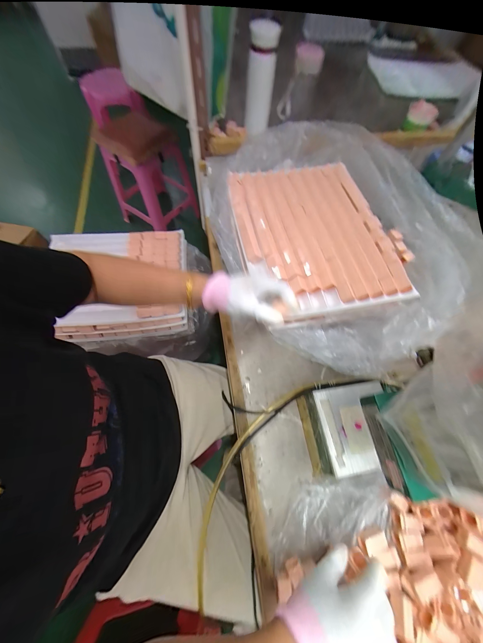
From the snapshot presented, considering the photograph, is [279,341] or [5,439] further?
[279,341]

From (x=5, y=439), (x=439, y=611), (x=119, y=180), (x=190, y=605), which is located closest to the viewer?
(x=5, y=439)

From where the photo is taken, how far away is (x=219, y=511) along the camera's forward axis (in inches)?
16.50

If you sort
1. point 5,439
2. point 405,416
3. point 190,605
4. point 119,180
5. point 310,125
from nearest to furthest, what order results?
1. point 405,416
2. point 5,439
3. point 190,605
4. point 310,125
5. point 119,180

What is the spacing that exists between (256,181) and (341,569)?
0.68 metres

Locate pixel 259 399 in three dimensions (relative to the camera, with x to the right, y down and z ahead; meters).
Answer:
(0.033, 0.146, 0.408)

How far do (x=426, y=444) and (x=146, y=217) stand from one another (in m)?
1.59

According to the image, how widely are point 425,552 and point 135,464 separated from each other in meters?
0.43

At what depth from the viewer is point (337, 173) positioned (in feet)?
1.73

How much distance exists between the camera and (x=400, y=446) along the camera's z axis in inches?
7.99

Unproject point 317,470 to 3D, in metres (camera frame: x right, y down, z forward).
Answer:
(0.126, 0.246, 0.358)

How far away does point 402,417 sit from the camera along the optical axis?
200 millimetres

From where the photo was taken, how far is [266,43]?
0.49 meters

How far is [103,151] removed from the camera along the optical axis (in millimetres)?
1135

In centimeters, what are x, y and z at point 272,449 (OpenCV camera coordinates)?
(5.3, 21.8, 37.1)

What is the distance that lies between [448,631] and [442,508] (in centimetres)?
12.6

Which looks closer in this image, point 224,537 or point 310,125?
point 224,537

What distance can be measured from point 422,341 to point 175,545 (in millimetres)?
572

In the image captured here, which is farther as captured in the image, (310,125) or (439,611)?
(310,125)

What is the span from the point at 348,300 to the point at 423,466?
0.28 m

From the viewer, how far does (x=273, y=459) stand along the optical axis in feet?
1.20

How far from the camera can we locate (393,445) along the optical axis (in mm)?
210

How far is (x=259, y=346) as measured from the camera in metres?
0.44
